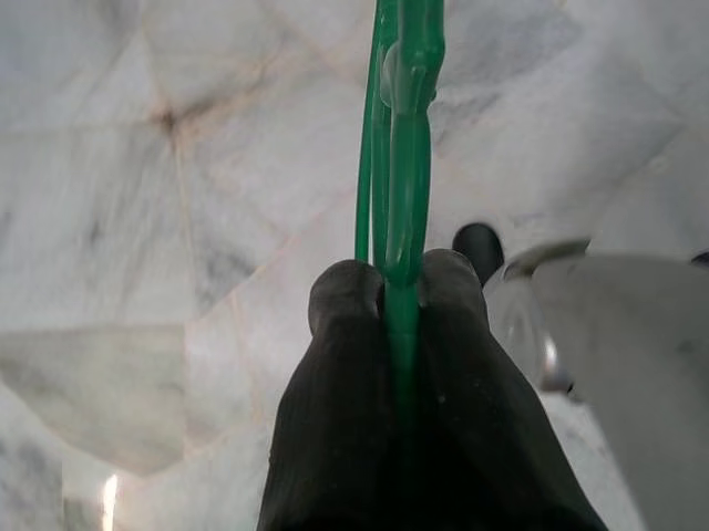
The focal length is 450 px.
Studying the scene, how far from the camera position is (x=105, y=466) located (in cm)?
71.1

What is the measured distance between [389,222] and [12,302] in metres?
0.848

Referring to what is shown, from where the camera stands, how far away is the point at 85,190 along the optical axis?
67.0cm

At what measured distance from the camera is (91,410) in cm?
70.4

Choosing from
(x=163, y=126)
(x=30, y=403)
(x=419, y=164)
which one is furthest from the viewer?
(x=30, y=403)

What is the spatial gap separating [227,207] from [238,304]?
14.2cm

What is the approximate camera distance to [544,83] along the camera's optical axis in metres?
0.569

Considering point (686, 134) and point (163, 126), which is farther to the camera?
point (163, 126)

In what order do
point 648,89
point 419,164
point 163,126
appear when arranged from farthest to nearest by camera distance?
1. point 163,126
2. point 648,89
3. point 419,164

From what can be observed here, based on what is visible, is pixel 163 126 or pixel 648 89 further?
pixel 163 126

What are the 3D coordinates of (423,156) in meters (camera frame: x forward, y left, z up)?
(0.069, -0.010, 0.017)

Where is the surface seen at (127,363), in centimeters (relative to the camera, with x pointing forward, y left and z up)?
(68.6, 35.6, -14.6)

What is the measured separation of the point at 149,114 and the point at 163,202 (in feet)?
0.426

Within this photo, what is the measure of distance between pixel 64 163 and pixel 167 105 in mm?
191

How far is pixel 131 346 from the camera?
2.240 ft

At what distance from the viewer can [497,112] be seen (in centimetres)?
57.8

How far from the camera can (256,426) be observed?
0.667 m

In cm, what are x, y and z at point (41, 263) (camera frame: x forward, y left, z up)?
(69.4, 49.8, 0.9)

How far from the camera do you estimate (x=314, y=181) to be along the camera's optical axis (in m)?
0.621

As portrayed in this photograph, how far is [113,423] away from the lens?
700 millimetres

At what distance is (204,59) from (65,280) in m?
0.401

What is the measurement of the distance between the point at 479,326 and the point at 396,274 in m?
0.016

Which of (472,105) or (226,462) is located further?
(226,462)
